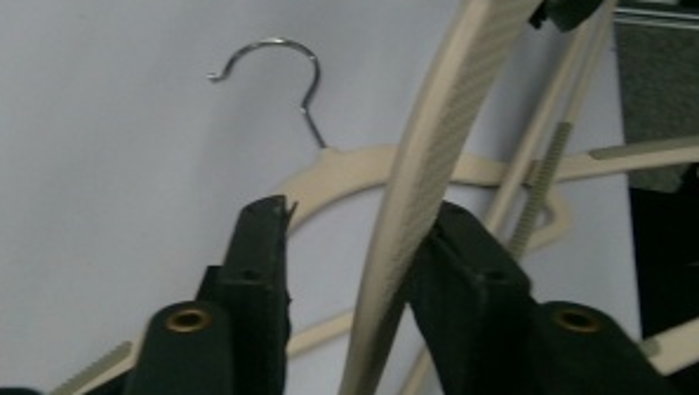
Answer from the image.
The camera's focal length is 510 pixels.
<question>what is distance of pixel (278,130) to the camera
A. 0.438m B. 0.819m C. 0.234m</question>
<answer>C</answer>
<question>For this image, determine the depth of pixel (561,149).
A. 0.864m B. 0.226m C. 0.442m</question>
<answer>B</answer>
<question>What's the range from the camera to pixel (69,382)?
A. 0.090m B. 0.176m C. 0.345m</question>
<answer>B</answer>
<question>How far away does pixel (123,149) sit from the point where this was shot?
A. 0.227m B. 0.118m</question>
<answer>A</answer>
